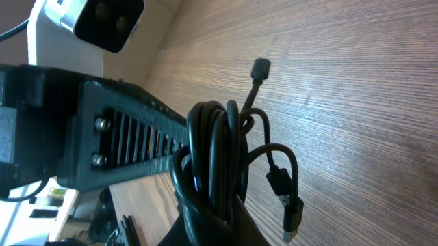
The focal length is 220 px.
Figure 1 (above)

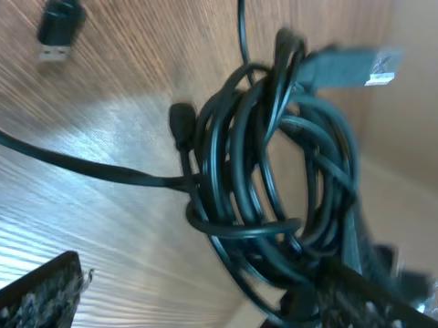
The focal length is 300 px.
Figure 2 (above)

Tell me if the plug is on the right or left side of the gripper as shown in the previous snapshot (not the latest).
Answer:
Right
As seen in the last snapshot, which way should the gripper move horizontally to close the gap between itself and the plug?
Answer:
Left
